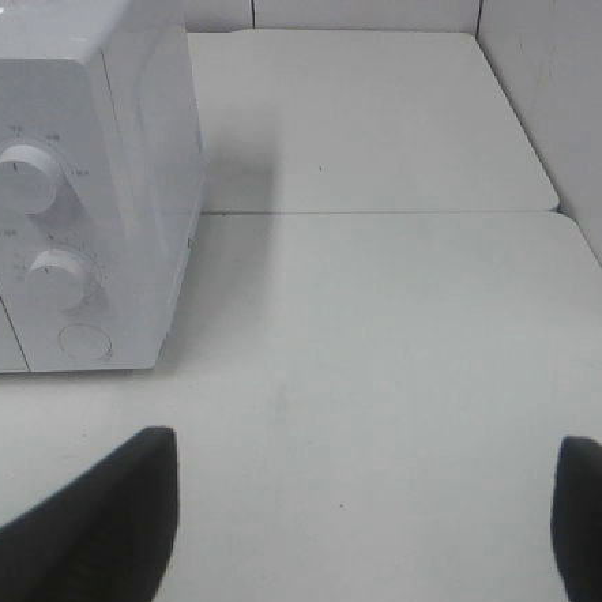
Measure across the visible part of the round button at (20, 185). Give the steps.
Physical size ≈ 3.9 cm
Opposite edges: (10, 209), (38, 147)
Apparent size = √((38 - 10)² + (209 - 147)²) = 68 px
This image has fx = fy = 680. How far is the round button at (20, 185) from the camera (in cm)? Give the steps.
Depth = focal length × physical size / apparent size = 680 × 3.9 / 68 = 39.0 cm
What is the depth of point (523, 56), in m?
0.874
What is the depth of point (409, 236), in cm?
67.7
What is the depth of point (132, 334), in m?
0.483
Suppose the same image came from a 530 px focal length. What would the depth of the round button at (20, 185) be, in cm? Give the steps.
Depth = focal length × physical size / apparent size = 530 × 3.9 / 68 = 30.4 cm
